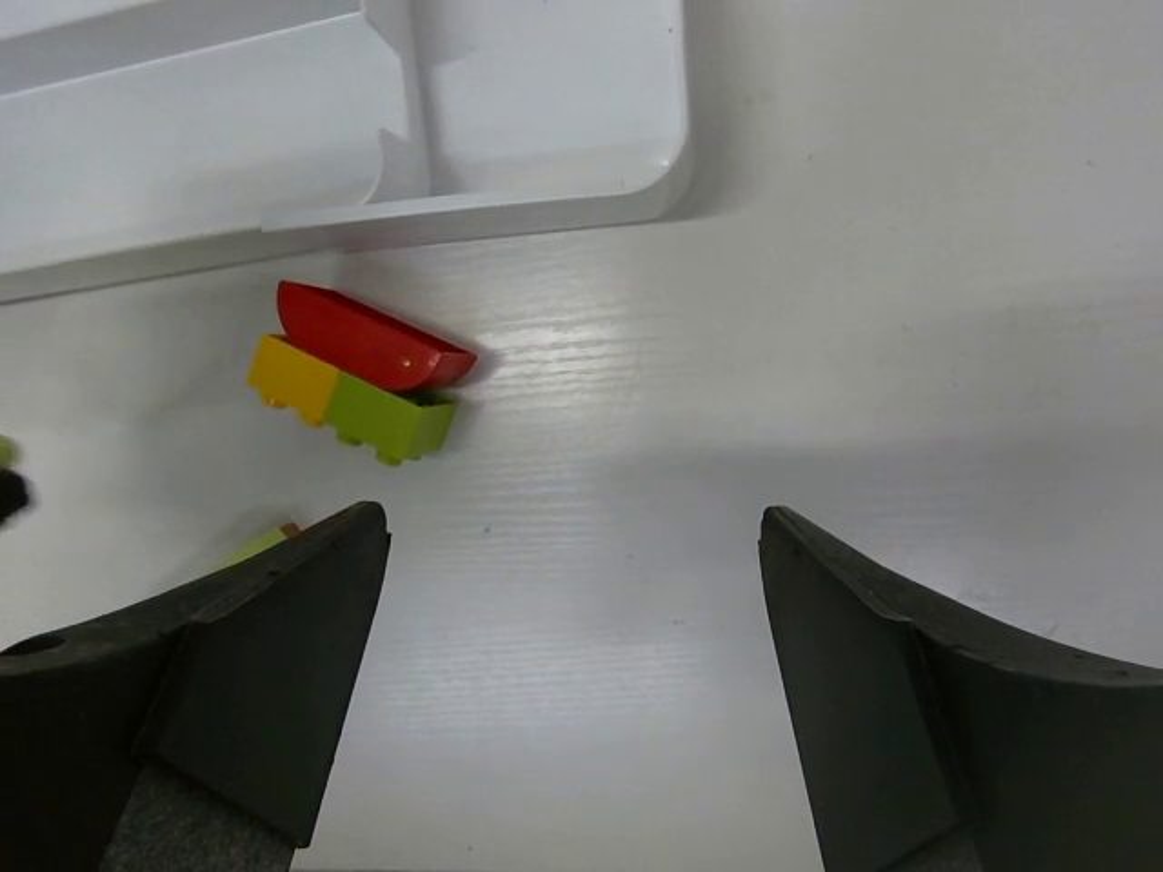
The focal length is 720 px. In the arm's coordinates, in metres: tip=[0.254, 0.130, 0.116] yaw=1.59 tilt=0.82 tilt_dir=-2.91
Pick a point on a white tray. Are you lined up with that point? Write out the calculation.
White tray: at (184, 135)
Spot straight below the gripper: (647, 466)
Gap right in the picture ~ -0.176 m
Gap up in the picture ~ 0.122 m
Picture right, in the arm's axes = (cos(yaw), sin(yaw)) = (cos(1.59), sin(1.59)) = (-0.019, 1.000)
Picture up, in the arm's axes = (-sin(yaw), cos(yaw)) = (-1.000, -0.019)
Move = gap right * picture right + gap up * picture up = -0.176 * (-0.019, 1.000) + 0.122 * (-1.000, -0.019) = (-0.119, -0.178) m
Goal = tip + move = (0.254, 0.130) + (-0.119, -0.178) = (0.135, -0.048) m
Length of the move = sqrt((-0.119)**2 + (-0.178)**2) = 0.214 m
Lined up (within 0.02 m)? 0.214 >= 0.02, so no
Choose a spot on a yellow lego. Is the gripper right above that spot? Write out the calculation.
Yellow lego: at (288, 376)
Spot straight below the gripper: (647, 466)
Gap right in the picture ~ -0.116 m
Gap up in the picture ~ 0.031 m
Picture right, in the arm's axes = (cos(yaw), sin(yaw)) = (cos(1.59), sin(1.59)) = (-0.019, 1.000)
Picture up, in the arm's axes = (-sin(yaw), cos(yaw)) = (-1.000, -0.019)
Move = gap right * picture right + gap up * picture up = -0.116 * (-0.019, 1.000) + 0.031 * (-1.000, -0.019) = (-0.029, -0.117) m
Goal = tip + move = (0.254, 0.130) + (-0.029, -0.117) = (0.225, 0.013) m
Length of the move = sqrt((-0.029)**2 + (-0.117)**2) = 0.121 m
Lined up (within 0.02 m)? 0.121 >= 0.02, so no
